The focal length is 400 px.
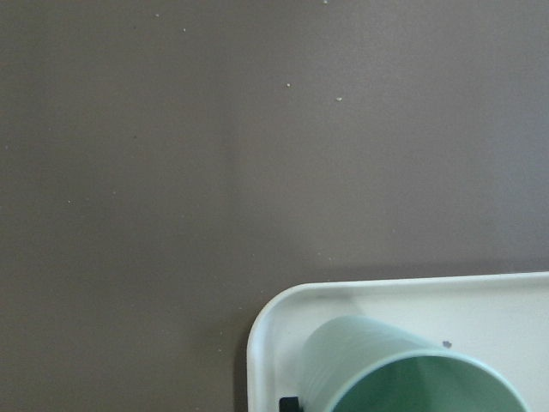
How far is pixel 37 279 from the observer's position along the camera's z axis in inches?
7.99

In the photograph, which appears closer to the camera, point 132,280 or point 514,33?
point 132,280

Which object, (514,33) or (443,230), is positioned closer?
(443,230)

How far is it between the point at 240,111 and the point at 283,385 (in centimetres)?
15.2

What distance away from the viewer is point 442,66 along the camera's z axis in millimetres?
248

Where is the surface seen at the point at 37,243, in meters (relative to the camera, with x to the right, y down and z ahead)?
(-0.122, 0.018, 0.205)

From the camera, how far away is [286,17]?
237mm

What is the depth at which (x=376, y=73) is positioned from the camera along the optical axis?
0.241 metres

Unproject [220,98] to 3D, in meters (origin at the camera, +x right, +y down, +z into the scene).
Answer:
(-0.031, -0.062, 0.226)

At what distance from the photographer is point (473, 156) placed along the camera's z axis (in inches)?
9.61

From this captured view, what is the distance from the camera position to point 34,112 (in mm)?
212

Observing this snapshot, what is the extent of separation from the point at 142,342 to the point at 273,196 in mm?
103

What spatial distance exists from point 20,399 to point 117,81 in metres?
0.170

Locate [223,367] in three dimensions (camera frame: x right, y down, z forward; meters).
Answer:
(-0.027, 0.084, 0.210)

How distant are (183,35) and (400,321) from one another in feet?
0.668

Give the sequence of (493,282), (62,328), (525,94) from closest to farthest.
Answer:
(62,328) < (493,282) < (525,94)

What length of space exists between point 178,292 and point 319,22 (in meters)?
0.177

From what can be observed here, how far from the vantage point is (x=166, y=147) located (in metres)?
0.219

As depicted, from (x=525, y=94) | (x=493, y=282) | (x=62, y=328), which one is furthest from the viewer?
(x=525, y=94)

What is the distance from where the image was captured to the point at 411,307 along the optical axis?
0.227 m

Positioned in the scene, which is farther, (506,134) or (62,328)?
(506,134)

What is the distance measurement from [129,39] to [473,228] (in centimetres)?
22.7

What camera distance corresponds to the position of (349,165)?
0.763ft
